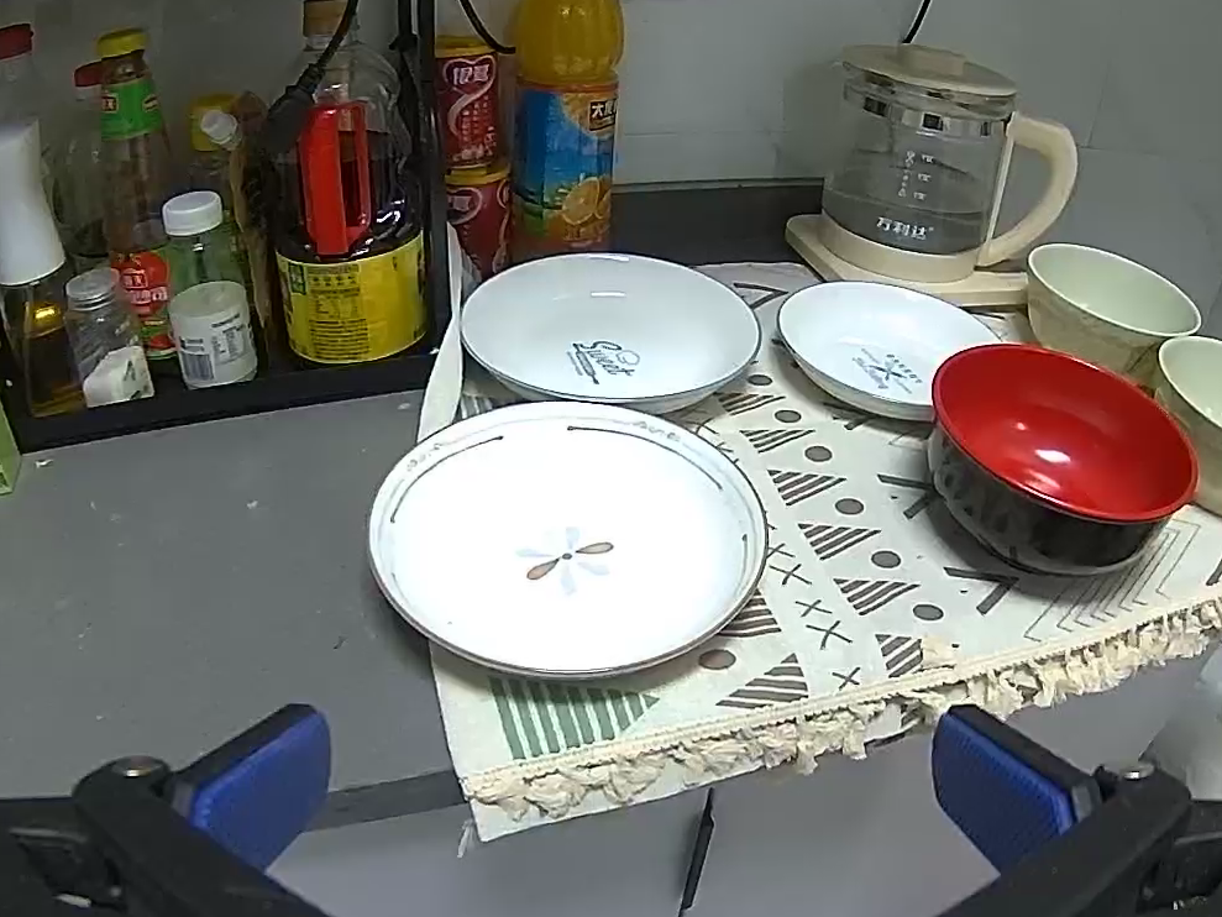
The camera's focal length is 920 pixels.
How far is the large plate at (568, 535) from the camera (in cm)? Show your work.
Actual size ≈ 19.7 cm
Edges: (367, 541), (766, 541)
Apparent size = 766 − 367 = 399 px
Distance from the camera = focal length × actual size / apparent size = 920 × 19.7 / 399 = 45.4 cm
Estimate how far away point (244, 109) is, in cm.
50.1
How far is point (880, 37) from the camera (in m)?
0.758
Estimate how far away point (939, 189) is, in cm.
66.2
